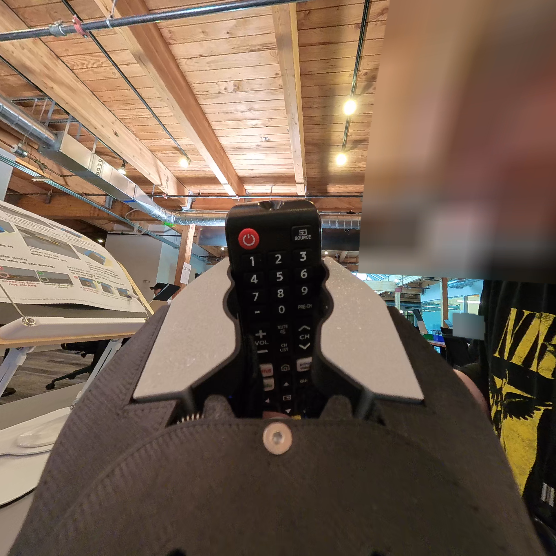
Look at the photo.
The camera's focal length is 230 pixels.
- What's the z-distance of the surface at (151, 375) from the camera?
- It's 0.07m away.
- So how far is the surface at (284, 179) from the surface at (65, 160)?
- I get 3.13m.
- Which of these two is further from the camera: the surface at (265, 87), the surface at (284, 179)?
- The surface at (284, 179) is the farther one.
